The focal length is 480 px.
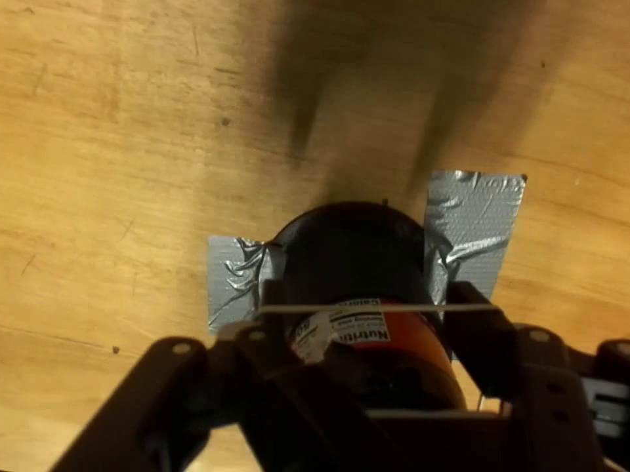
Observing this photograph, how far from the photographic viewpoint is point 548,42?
22.4cm

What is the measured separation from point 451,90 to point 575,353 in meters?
0.142

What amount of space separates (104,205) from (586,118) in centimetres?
24.7

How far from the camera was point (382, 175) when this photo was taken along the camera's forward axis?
251 mm

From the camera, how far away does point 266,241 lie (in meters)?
0.267

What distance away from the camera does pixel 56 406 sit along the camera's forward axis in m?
0.324

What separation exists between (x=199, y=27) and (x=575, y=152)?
0.627 ft

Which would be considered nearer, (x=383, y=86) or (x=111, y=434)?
(x=111, y=434)

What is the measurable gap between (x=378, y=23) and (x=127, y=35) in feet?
0.372

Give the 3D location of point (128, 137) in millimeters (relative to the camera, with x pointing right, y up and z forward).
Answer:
(-94, 50, 237)

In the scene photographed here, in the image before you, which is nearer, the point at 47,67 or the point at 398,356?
the point at 398,356

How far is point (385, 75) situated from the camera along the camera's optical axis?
0.227 meters

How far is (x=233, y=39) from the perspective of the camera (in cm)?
21.7

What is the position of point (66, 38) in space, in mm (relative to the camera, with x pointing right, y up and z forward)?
(-114, 91, 214)

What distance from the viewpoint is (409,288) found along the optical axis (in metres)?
0.212

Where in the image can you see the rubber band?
(408,309)

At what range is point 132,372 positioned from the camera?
0.104m

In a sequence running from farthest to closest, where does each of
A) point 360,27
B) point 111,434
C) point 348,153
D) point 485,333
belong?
point 348,153 > point 360,27 > point 485,333 > point 111,434
